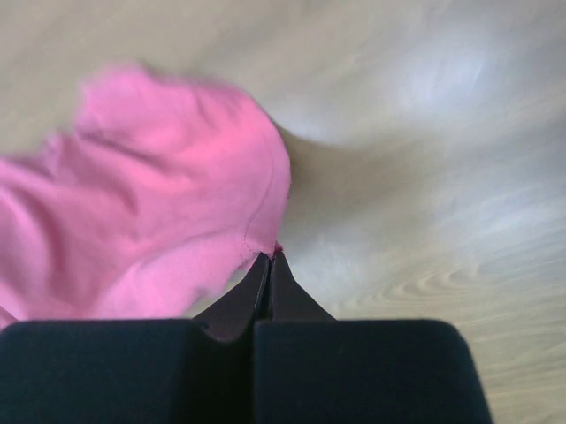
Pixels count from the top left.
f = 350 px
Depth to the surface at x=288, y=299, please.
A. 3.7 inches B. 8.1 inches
A.
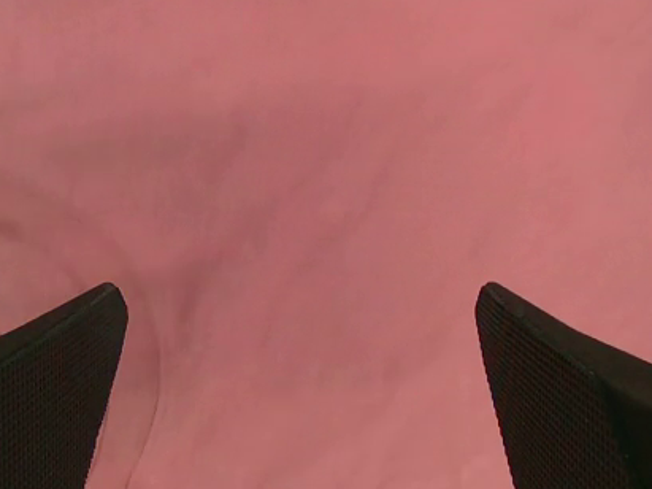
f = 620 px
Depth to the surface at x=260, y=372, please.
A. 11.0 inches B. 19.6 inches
A.
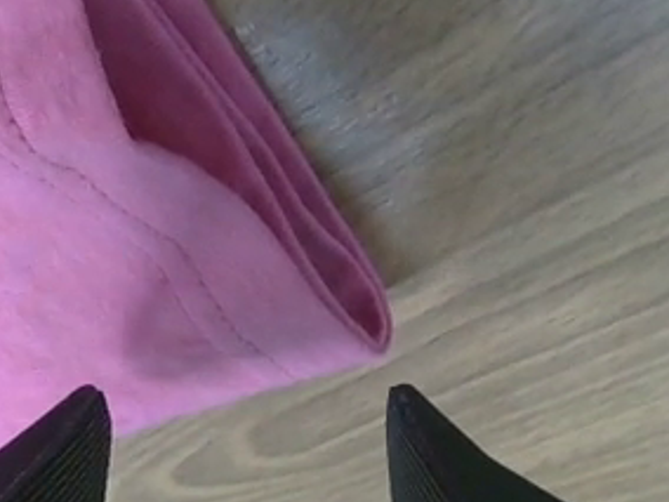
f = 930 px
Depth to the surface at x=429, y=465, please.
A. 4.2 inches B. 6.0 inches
A.
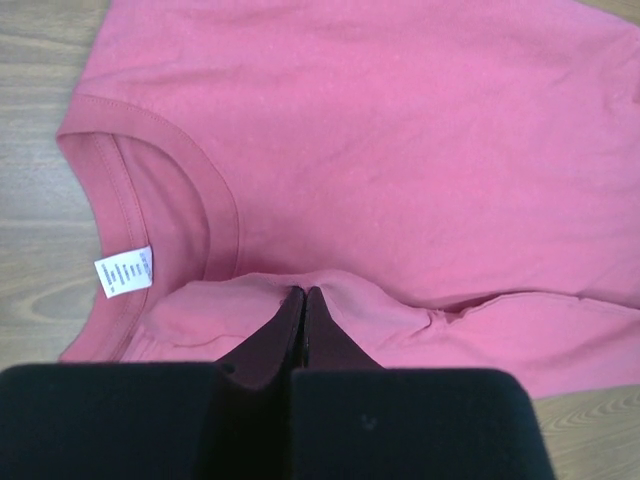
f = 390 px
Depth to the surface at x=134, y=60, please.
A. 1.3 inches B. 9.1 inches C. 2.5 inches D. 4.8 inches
B.
